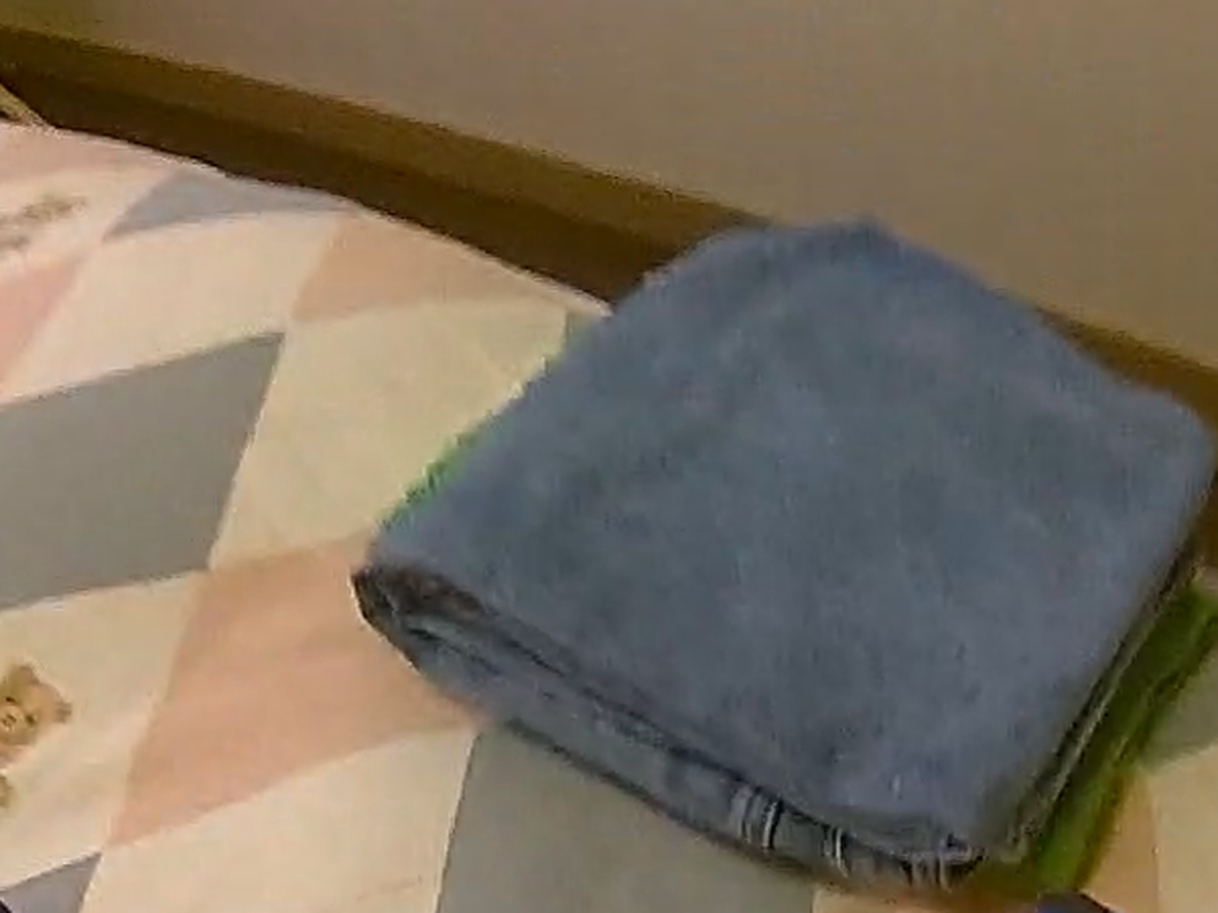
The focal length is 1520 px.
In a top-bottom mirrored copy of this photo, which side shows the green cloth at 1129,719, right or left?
right

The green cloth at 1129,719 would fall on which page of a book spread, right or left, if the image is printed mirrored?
left

